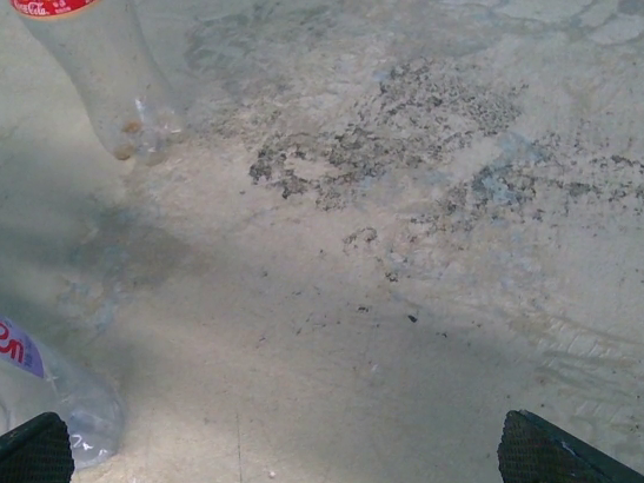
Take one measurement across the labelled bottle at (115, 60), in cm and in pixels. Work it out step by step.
Real size ≈ 5.1 cm
Edges: (75, 87), (145, 41)
Apparent size = sqrt((145 - 75)^2 + (87 - 41)^2) = 84 px
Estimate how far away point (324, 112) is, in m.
0.334
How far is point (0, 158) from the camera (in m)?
0.359
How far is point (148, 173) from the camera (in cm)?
33.0
